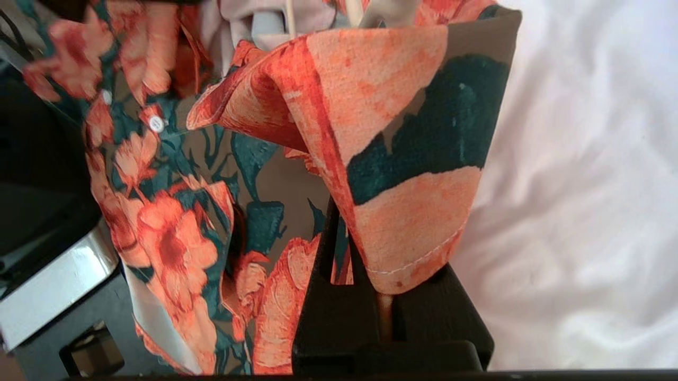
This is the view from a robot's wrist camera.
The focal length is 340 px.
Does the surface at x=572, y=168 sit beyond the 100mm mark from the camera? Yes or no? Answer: yes
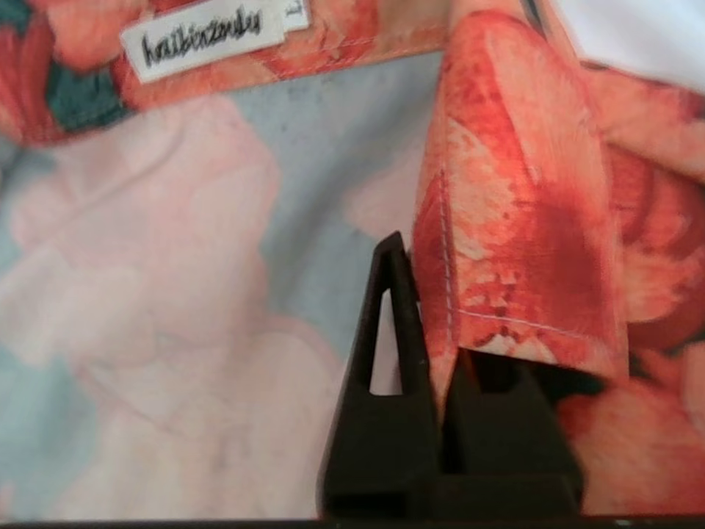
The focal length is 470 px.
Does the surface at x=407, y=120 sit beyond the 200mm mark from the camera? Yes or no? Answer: no
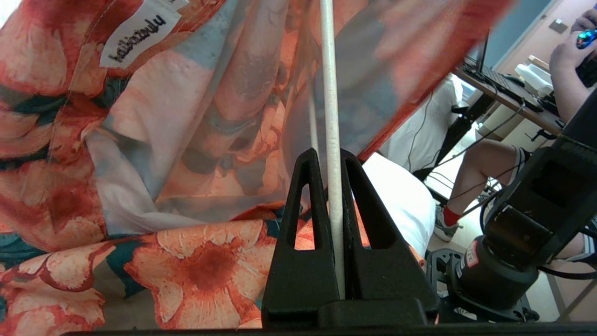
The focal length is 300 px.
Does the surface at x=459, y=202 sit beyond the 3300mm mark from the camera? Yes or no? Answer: no
